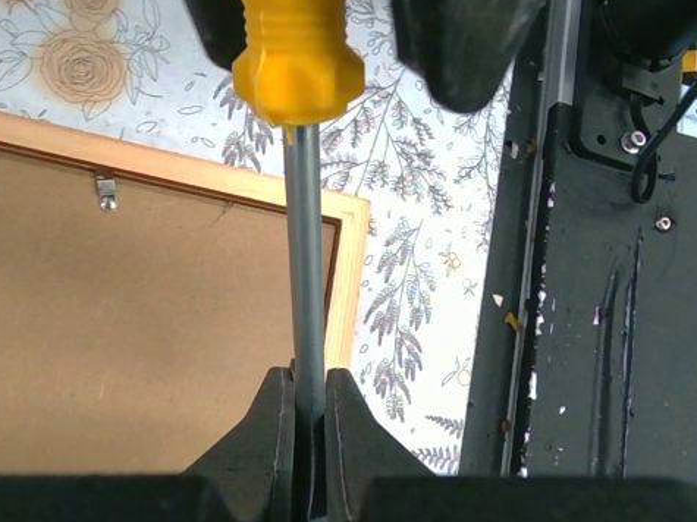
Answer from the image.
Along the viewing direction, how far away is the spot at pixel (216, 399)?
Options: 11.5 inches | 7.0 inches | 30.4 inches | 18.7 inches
11.5 inches
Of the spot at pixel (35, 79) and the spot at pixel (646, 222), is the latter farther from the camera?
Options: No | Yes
Yes
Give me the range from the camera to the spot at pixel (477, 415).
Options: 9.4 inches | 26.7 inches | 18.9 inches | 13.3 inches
13.3 inches
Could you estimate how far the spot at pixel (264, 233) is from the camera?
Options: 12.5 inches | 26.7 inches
12.5 inches
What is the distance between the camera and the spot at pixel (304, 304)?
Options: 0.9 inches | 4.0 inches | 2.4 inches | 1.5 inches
4.0 inches
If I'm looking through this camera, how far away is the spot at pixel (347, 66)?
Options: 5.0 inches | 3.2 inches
3.2 inches
